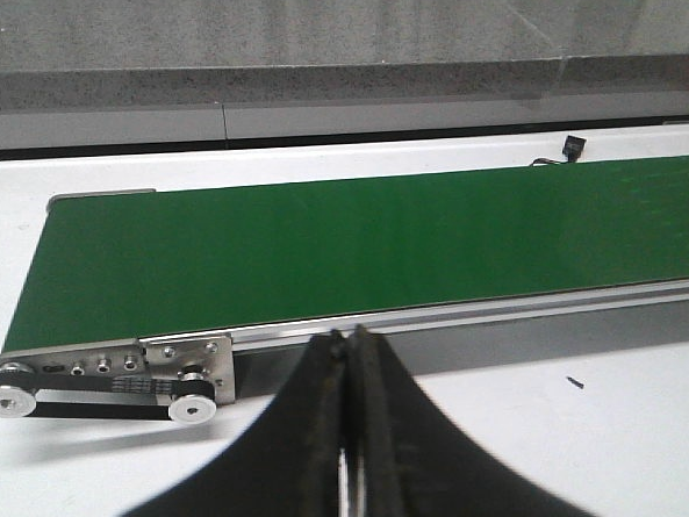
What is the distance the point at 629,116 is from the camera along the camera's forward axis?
2.310 feet

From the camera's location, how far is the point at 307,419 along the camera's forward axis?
0.264 feet

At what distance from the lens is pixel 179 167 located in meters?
0.60

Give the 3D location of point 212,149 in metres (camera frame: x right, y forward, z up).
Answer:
(-0.148, 0.634, 0.122)

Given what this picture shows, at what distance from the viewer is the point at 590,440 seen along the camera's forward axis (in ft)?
1.25

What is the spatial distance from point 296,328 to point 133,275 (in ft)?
0.38

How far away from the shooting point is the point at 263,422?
0.08 meters

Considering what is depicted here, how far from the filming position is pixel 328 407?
0.09m

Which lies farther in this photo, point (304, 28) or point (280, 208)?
point (304, 28)

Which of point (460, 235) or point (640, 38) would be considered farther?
point (640, 38)

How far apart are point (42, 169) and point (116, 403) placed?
343 millimetres

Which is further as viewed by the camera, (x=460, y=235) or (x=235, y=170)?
(x=235, y=170)

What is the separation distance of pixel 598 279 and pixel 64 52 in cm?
53.1

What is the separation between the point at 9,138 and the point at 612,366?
23.53 inches

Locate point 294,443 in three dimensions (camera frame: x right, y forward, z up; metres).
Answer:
(-0.006, 0.073, -0.023)

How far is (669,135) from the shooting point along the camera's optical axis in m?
0.70

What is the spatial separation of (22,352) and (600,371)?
0.38 metres

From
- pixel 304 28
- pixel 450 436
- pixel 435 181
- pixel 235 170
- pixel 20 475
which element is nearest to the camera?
pixel 450 436

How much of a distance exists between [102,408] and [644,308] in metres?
0.41

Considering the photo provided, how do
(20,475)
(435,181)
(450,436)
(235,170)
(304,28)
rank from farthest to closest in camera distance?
(304,28) → (235,170) → (435,181) → (20,475) → (450,436)

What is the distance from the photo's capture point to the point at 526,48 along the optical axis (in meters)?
0.64

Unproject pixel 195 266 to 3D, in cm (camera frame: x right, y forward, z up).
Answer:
(-10.1, 38.8, -0.5)

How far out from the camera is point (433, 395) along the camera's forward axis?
40.2 cm
